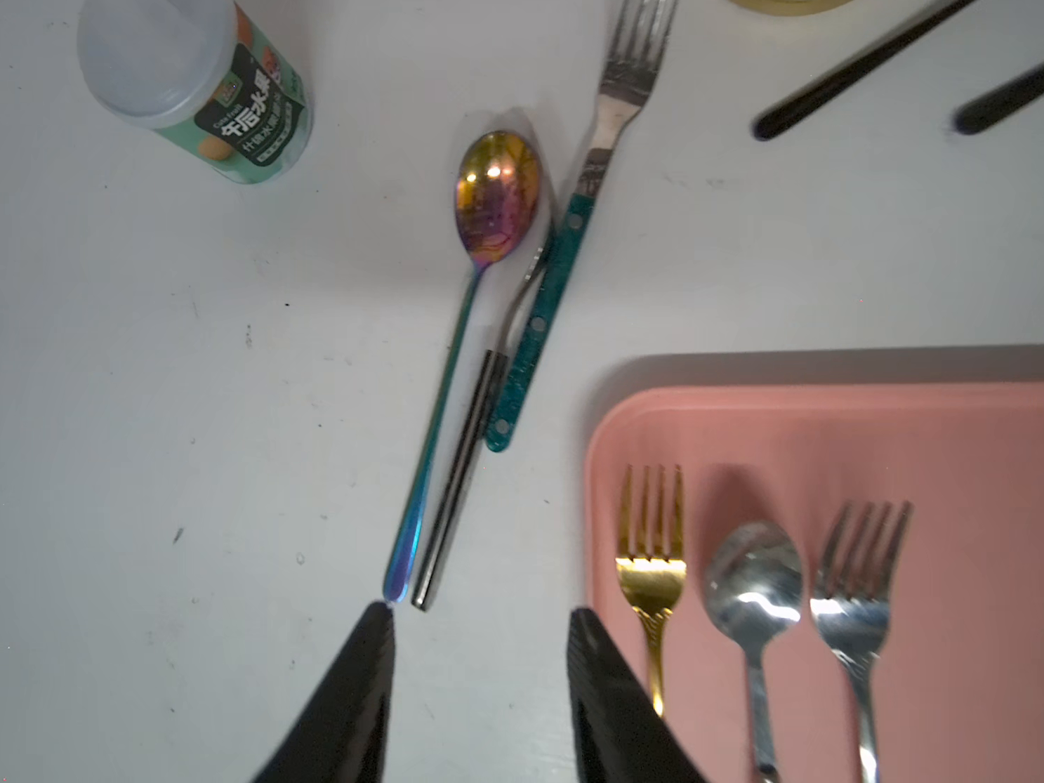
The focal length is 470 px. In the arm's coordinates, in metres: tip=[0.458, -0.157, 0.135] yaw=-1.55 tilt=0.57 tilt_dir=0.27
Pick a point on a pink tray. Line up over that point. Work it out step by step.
Pink tray: at (985, 456)
Going straight down, the gripper lands at: (529, 497)
Offset right in the picture ≈ 0.177 m
Offset up in the picture ≈ 0.020 m
Picture right, in the arm's axes = (cos(yaw), sin(yaw)) = (cos(-1.55), sin(-1.55)) = (0.021, -1.000)
Picture up, in the arm's axes = (-sin(yaw), cos(yaw)) = (1.000, 0.021)
Move = offset right * picture right + offset up * picture up = 0.177 * (0.021, -1.000) + 0.020 * (1.000, 0.021) = (0.024, -0.177) m
Goal = tip + move = (0.458, -0.157) + (0.024, -0.177) = (0.482, -0.334) m
Length of the move = sqrt(0.024^2 + (-0.177)^2) = 0.179 m
Lined up before the move (within 0.02 m)? 0.179 >= 0.02, so no
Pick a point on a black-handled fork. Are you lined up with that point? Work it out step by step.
Black-handled fork: at (461, 471)
Going straight down, the gripper lands at: (529, 497)
Offset right in the picture ≈ -0.031 m
Offset up in the picture ≈ 0.012 m
Picture right, in the arm's axes = (cos(yaw), sin(yaw)) = (cos(-1.55), sin(-1.55)) = (0.021, -1.000)
Picture up, in the arm's axes = (-sin(yaw), cos(yaw)) = (1.000, 0.021)
Move = offset right * picture right + offset up * picture up = -0.031 * (0.021, -1.000) + 0.012 * (1.000, 0.021) = (0.011, 0.031) m
Goal = tip + move = (0.458, -0.157) + (0.011, 0.031) = (0.469, -0.126) m
Length of the move = sqrt(0.011^2 + 0.031^2) = 0.033 m
Lined up (within 0.02 m)? 0.033 >= 0.02, so no
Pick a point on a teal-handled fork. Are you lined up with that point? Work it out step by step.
Teal-handled fork: at (541, 310)
Going straight down, the gripper lands at: (529, 497)
Offset right in the picture ≈ 0.008 m
Offset up in the picture ≈ 0.080 m
Picture right, in the arm's axes = (cos(yaw), sin(yaw)) = (cos(-1.55), sin(-1.55)) = (0.021, -1.000)
Picture up, in the arm's axes = (-sin(yaw), cos(yaw)) = (1.000, 0.021)
Move = offset right * picture right + offset up * picture up = 0.008 * (0.021, -1.000) + 0.080 * (1.000, 0.021) = (0.080, -0.006) m
Goal = tip + move = (0.458, -0.157) + (0.080, -0.006) = (0.538, -0.163) m
Length of the move = sqrt(0.080^2 + (-0.006)^2) = 0.080 m
Lined up (within 0.02 m)? 0.080 >= 0.02, so no
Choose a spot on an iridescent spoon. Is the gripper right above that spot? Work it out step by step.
Iridescent spoon: at (498, 196)
Going straight down, the gripper lands at: (529, 497)
Offset right in the picture ≈ -0.010 m
Offset up in the picture ≈ 0.126 m
Picture right, in the arm's axes = (cos(yaw), sin(yaw)) = (cos(-1.55), sin(-1.55)) = (0.021, -1.000)
Picture up, in the arm's axes = (-sin(yaw), cos(yaw)) = (1.000, 0.021)
Move = offset right * picture right + offset up * picture up = -0.010 * (0.021, -1.000) + 0.126 * (1.000, 0.021) = (0.126, 0.013) m
Goal = tip + move = (0.458, -0.157) + (0.126, 0.013) = (0.584, -0.144) m
Length of the move = sqrt(0.126^2 + 0.013^2) = 0.127 m
Lined up (within 0.02 m)? 0.127 >= 0.02, so no
